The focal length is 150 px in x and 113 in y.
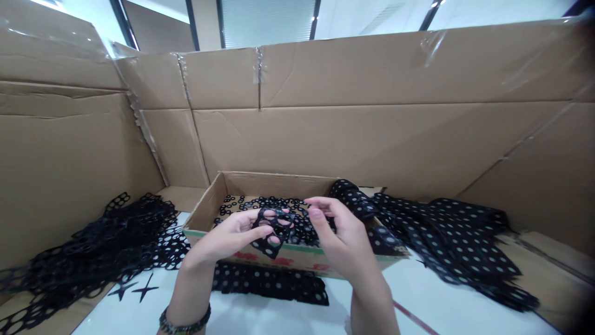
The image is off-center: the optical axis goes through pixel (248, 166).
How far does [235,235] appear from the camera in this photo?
19.3 centimetres

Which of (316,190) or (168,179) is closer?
(316,190)

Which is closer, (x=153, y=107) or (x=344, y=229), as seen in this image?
(x=344, y=229)

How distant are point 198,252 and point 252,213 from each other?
9.2 cm

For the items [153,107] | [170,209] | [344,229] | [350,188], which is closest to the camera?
[344,229]

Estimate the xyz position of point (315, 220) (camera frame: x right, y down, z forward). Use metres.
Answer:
(0.083, 0.088, 0.181)

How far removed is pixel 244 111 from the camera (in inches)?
17.58

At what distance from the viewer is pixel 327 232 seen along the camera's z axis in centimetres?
17.5

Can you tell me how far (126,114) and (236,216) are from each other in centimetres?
53.3

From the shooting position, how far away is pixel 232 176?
0.540 metres

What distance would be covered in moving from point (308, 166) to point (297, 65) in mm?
398

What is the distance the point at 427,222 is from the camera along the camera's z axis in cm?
40.4

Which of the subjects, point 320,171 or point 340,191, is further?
point 320,171

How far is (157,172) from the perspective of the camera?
2.056ft

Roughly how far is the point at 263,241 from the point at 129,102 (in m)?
0.609

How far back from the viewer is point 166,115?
495mm

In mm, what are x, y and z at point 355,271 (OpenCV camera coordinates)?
(115, 148, 157)

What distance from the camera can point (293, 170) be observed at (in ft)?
1.906

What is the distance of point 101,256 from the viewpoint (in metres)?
0.332

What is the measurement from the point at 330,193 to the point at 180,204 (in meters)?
0.554

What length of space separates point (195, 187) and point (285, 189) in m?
0.425

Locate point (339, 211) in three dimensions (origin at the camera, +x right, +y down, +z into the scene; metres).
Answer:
(0.117, 0.076, 0.187)

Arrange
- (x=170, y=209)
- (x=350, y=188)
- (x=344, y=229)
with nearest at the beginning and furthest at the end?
(x=344, y=229), (x=350, y=188), (x=170, y=209)
